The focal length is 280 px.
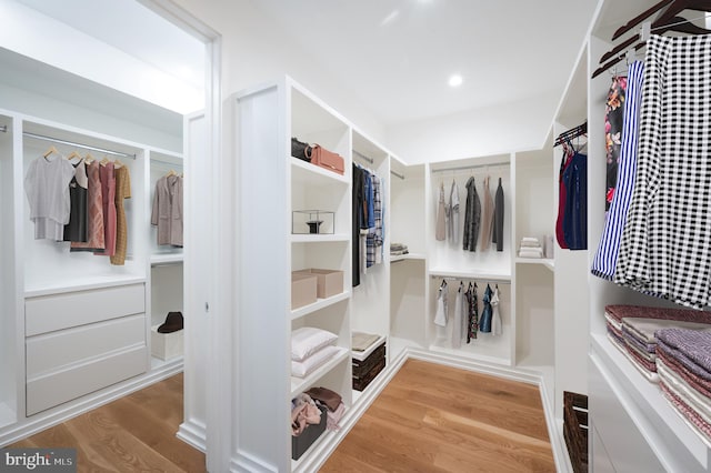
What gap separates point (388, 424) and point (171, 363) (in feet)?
6.53

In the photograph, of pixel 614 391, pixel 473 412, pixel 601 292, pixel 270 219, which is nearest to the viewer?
pixel 614 391

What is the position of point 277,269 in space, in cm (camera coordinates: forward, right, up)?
(136, -37, -16)

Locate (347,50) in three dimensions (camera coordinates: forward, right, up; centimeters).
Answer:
(214, -6, 140)

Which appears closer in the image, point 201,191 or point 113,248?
point 201,191

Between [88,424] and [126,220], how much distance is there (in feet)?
5.07

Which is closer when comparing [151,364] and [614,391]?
[614,391]

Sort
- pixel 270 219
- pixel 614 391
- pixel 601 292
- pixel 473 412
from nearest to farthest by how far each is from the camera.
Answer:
pixel 614 391 → pixel 601 292 → pixel 270 219 → pixel 473 412

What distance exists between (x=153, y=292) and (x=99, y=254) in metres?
0.65

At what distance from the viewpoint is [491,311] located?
110 inches

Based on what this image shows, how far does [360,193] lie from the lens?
212 cm

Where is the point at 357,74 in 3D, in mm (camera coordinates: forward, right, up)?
(2471, 14, 1403)

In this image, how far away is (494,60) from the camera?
2.25 metres

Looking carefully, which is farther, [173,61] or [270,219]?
[173,61]

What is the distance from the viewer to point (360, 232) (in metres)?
2.15

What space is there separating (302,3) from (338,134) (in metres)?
0.77

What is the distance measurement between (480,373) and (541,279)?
1.08 metres

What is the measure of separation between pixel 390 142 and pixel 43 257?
3.37m

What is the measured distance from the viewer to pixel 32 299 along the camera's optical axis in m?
1.86

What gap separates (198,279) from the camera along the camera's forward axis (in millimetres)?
1674

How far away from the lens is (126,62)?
2.12 meters

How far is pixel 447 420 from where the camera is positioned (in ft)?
6.26

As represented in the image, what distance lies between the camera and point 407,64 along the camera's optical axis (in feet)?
7.54
